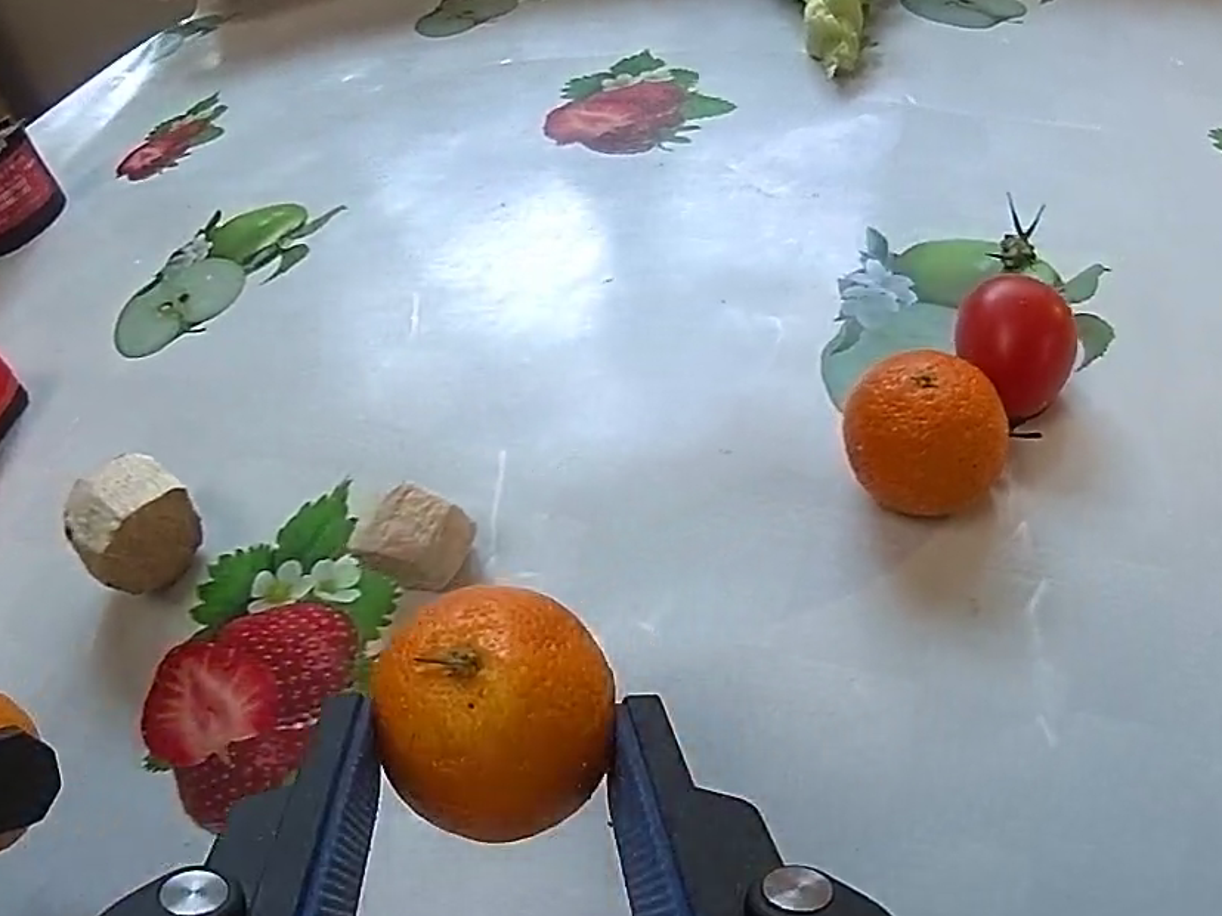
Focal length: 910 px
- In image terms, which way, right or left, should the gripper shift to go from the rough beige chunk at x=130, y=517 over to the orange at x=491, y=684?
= right
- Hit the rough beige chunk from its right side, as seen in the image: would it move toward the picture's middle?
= no
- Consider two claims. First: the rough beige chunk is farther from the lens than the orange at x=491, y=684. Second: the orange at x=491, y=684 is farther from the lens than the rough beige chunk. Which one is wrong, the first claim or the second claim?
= the second claim
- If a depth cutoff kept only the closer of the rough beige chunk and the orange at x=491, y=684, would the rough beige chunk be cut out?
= yes
